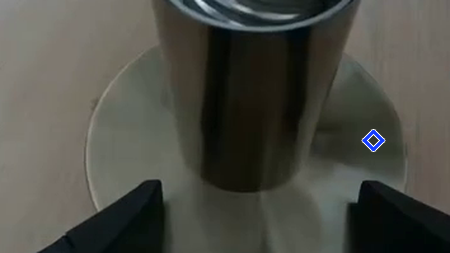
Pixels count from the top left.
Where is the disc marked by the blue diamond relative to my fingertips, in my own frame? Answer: The end effector reaches the disc marked by the blue diamond with its fingertips after moving 3.7 centimeters to the right, 0.8 centimeters up and 2.5 centimeters forward.
